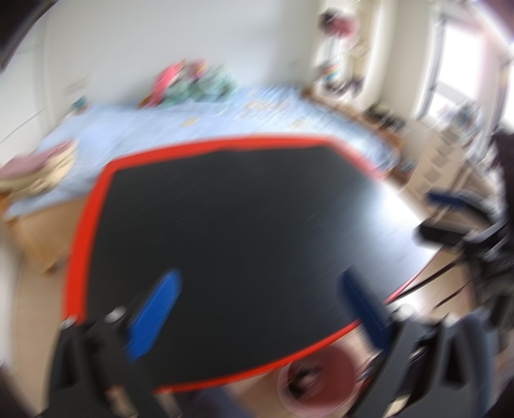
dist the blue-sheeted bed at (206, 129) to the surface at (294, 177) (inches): 20
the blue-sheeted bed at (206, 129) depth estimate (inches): 29
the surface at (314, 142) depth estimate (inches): 23
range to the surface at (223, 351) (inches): 7
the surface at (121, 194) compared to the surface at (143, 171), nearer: surface at (121, 194)
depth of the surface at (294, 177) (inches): 16
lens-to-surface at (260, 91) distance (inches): 54
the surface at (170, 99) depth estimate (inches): 41
